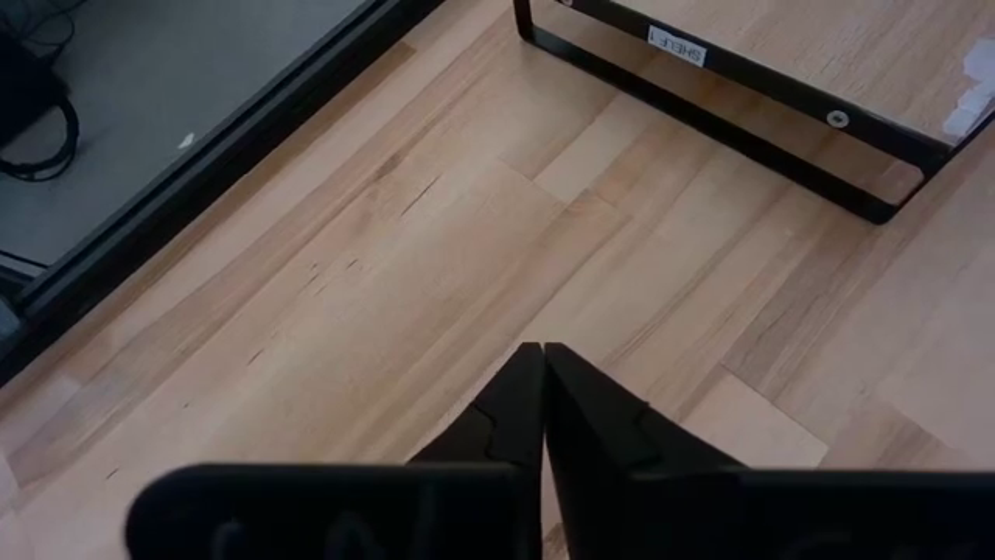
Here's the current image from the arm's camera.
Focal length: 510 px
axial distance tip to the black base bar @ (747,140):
15 centimeters.
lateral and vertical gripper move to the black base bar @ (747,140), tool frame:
Right: 10 centimeters, then up: 4 centimeters.
